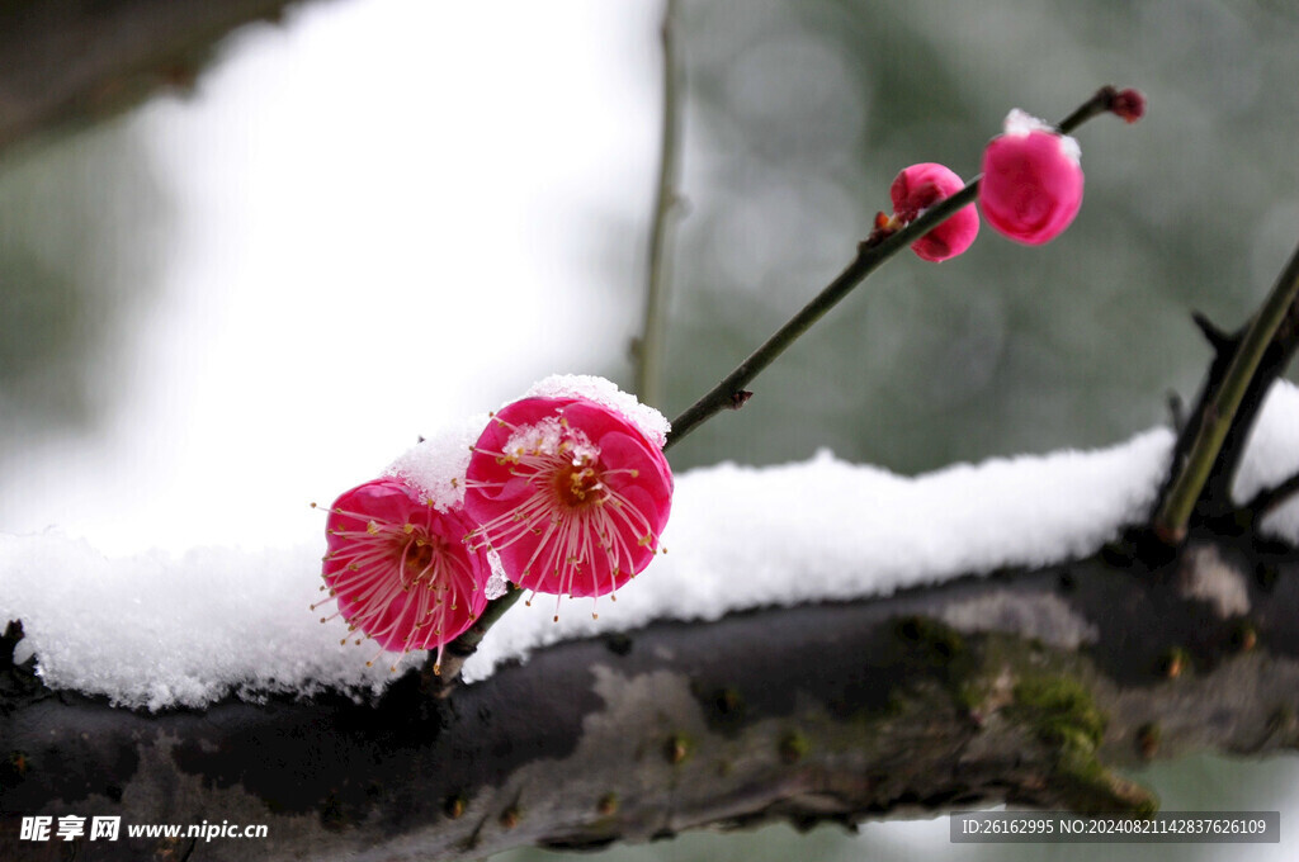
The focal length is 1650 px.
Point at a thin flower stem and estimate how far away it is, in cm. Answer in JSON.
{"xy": [844, 285], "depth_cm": 17.7}
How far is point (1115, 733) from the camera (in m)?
0.26
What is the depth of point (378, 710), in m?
0.22
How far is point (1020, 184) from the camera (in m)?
0.18
